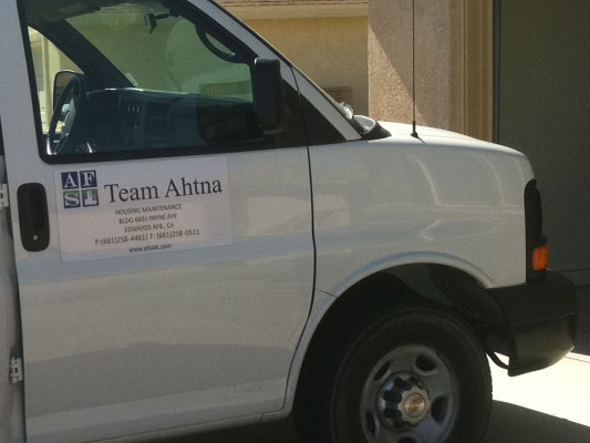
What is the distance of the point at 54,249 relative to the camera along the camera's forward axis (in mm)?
4340

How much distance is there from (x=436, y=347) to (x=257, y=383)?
86cm

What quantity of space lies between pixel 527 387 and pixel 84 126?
373cm

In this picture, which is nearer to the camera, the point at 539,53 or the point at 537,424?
the point at 537,424

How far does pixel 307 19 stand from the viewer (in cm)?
2140

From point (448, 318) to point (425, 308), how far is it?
141mm

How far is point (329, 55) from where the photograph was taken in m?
21.6

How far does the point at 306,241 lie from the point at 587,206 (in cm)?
606

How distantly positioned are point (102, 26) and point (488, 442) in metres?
2.84

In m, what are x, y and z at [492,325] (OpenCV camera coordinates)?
(0.85, 0.45, 5.53)

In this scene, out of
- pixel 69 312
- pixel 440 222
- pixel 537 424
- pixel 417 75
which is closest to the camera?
pixel 69 312

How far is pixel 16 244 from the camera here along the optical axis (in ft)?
14.0

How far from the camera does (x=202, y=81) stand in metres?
4.88

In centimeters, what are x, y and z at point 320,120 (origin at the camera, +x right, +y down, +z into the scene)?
(10, -40, 495)

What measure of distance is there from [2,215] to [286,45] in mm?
17368

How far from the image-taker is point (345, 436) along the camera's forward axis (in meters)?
5.04

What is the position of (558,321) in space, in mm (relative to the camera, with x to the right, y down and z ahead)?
(1131, 436, 5514)

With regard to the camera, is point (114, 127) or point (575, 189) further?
point (575, 189)

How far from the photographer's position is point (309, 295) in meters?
4.86

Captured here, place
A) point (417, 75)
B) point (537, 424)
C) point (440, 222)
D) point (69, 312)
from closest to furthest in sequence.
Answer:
1. point (69, 312)
2. point (440, 222)
3. point (537, 424)
4. point (417, 75)

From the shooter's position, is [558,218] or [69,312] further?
[558,218]

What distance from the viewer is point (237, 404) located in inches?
189

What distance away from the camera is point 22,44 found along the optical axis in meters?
4.39
